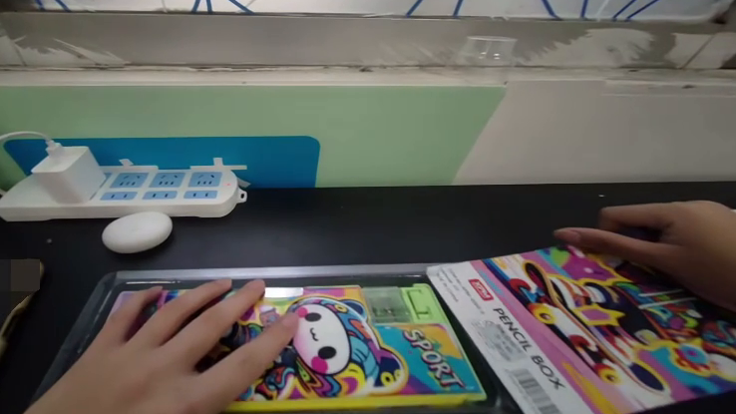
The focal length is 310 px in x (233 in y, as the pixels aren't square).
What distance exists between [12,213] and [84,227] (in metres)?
0.074

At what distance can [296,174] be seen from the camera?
1.268ft

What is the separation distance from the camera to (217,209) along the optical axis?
12.16 inches

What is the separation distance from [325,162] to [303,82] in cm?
15.1

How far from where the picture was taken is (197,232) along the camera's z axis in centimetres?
30.3

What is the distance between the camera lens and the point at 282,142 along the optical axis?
1.112 ft

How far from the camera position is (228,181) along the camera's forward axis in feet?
1.081

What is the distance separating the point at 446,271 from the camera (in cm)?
28.8

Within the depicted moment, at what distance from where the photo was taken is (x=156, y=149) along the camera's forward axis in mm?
306

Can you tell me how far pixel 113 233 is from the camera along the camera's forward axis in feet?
0.831

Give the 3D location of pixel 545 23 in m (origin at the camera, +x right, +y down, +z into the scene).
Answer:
(0.195, -0.269, 0.357)

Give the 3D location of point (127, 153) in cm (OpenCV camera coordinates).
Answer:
(-27.3, -7.3, 30.2)

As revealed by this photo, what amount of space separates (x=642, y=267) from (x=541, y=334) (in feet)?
0.364

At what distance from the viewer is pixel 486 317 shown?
0.269 meters

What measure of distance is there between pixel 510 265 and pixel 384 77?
24.7 centimetres

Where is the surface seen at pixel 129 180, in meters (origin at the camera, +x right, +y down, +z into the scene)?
(-0.260, -0.031, 0.298)

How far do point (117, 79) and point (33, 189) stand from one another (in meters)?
0.177
